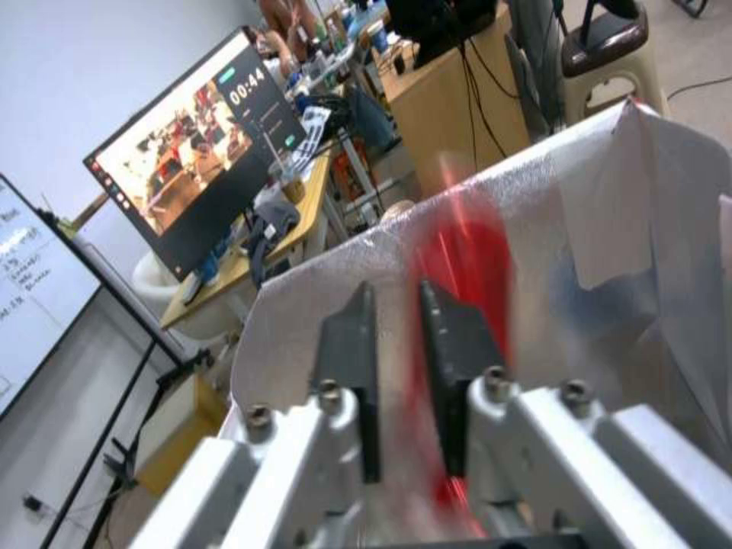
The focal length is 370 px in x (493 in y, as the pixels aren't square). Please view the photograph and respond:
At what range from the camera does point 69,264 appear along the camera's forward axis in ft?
7.453

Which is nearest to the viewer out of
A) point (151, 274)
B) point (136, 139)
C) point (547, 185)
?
point (547, 185)

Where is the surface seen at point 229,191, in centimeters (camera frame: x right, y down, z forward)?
(-45.9, -22.4, 127.7)

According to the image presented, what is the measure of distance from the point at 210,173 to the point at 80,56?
236.7 cm

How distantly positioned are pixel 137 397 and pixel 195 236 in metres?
1.862

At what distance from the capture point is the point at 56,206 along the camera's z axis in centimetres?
229.5

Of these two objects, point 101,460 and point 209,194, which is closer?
point 209,194

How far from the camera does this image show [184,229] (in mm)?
1224

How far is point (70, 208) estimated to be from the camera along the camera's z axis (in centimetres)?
236.0

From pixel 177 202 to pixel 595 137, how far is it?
1.230 m

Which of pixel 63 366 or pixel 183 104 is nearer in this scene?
pixel 183 104

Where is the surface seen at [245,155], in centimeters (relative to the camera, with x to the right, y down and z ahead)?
(-40.8, -31.9, 128.7)

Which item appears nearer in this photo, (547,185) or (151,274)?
(547,185)

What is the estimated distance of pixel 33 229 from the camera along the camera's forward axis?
213.6 cm

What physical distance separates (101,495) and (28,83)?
1.986 m

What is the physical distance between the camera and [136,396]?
2.604m

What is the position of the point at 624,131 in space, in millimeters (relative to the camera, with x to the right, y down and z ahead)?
(159, -67, 224)

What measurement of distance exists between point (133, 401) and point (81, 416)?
0.324 meters

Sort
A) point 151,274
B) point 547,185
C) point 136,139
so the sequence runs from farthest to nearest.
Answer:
point 151,274 → point 136,139 → point 547,185

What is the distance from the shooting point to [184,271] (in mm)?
1240

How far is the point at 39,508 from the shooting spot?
1.956 meters

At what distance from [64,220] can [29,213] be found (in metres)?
0.179

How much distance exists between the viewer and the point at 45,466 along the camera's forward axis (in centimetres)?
203.1
